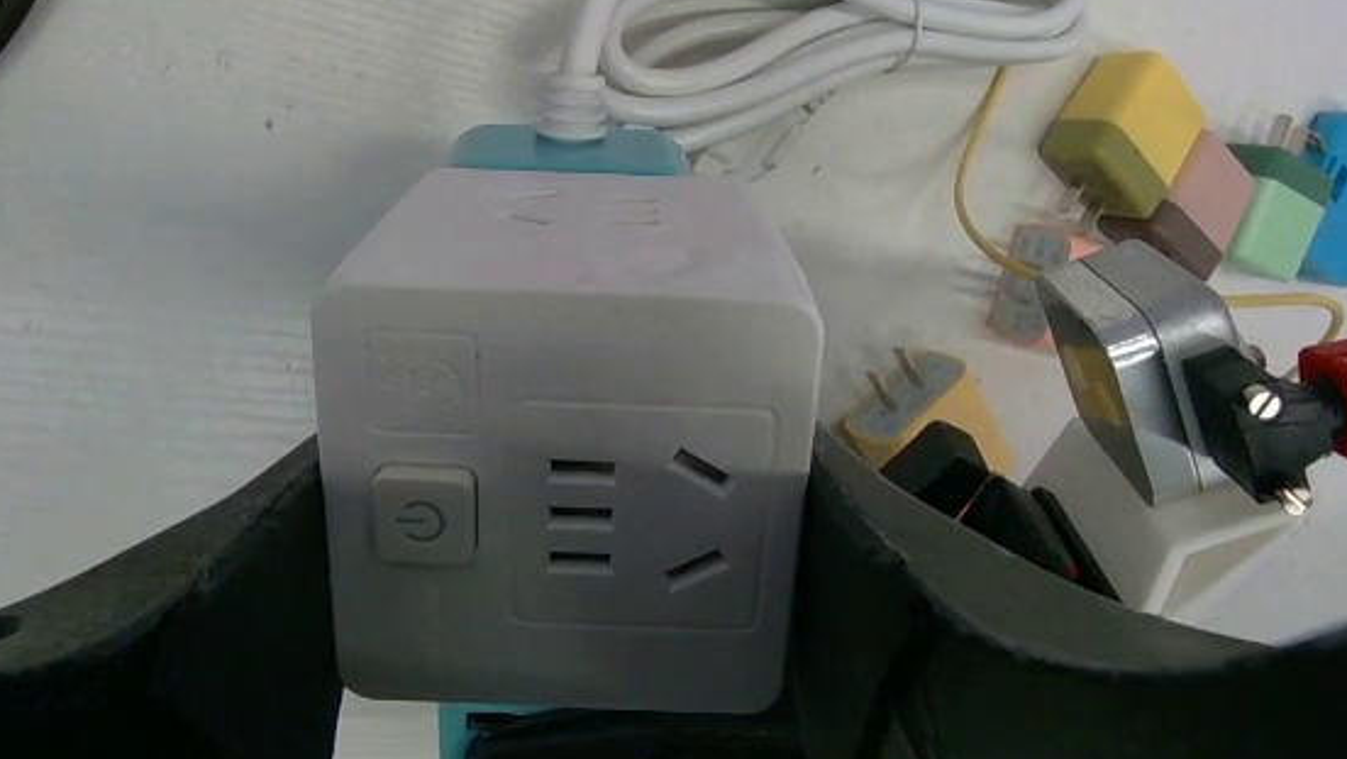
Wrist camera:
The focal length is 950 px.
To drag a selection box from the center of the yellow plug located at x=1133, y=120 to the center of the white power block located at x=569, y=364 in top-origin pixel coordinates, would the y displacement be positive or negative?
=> Positive.
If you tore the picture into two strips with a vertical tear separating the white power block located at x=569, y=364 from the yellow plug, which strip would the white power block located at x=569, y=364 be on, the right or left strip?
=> Left.
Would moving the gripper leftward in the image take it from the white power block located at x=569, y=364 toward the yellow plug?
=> No.
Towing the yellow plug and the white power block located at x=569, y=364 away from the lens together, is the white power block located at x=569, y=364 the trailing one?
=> Yes.
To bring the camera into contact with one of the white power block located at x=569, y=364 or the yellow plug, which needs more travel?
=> The yellow plug.
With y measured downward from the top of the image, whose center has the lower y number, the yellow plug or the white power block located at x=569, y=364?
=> The yellow plug.
